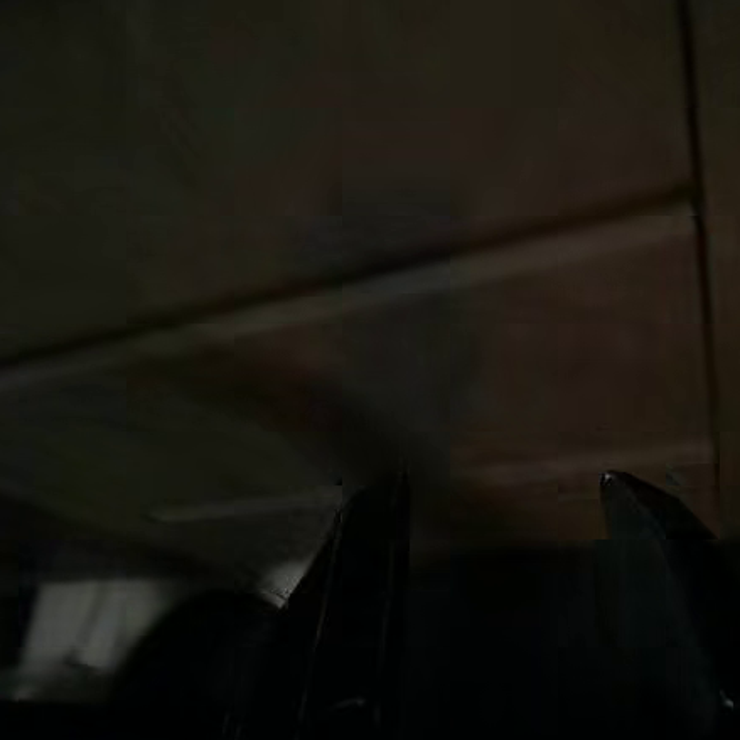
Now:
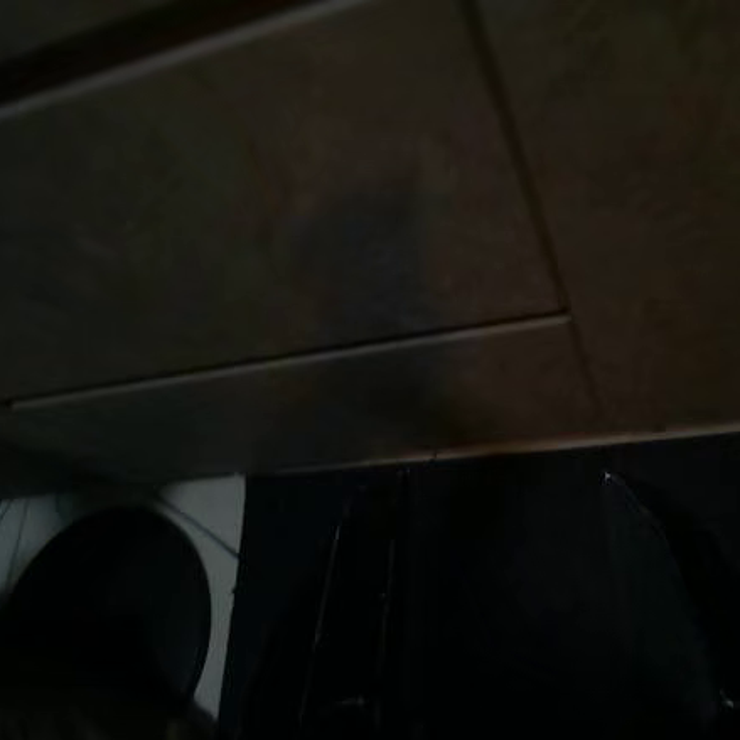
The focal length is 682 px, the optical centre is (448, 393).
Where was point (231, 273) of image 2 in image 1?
[399, 415]
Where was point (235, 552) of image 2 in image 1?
hidden
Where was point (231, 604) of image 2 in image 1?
hidden
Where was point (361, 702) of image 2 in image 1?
on the gripper
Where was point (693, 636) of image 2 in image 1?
on the gripper
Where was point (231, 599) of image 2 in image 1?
hidden
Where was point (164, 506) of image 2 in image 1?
[266, 585]
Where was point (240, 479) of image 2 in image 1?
hidden
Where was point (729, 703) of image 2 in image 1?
on the gripper
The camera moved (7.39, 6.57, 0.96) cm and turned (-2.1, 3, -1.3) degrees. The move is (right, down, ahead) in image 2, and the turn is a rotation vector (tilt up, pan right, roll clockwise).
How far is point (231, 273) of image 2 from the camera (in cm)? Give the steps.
Match in image 1: (399, 415)
Lens distortion: small
With the camera's turn undone = (399, 415) rotated by (2.1, -3, 1.3) degrees = (363, 389)
Shift in x = 363 - 231 = 132 px
Pixels from centre = 363 - 448 = -85 px
Depth = (focal length × move right - pixels from centre × move ahead) / shift = (682 × 7.39 - (-85) × 0.96) / 132 = (5039.98 - (-81.6)) / 132 = 5121.58 / 132 = 38.8 cm
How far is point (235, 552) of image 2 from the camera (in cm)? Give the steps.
Match in image 1: hidden, so can't triangulate
Estimated depth ≈ 81.0 cm
